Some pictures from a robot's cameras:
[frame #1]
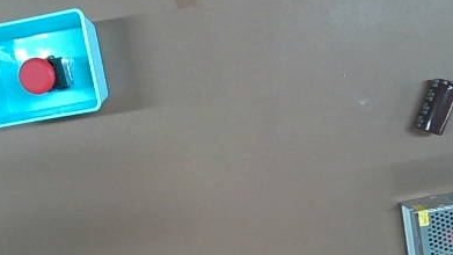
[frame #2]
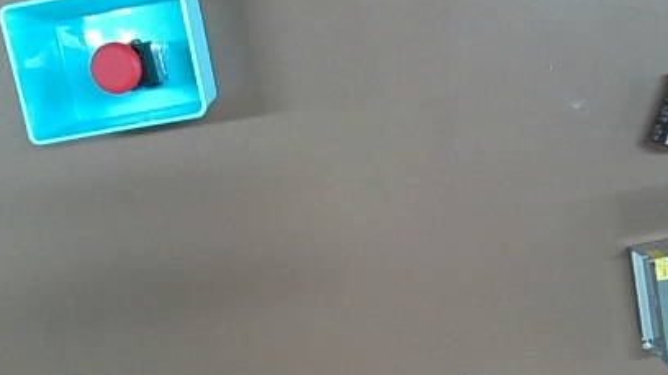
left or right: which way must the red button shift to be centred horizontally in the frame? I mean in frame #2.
right
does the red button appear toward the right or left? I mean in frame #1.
left
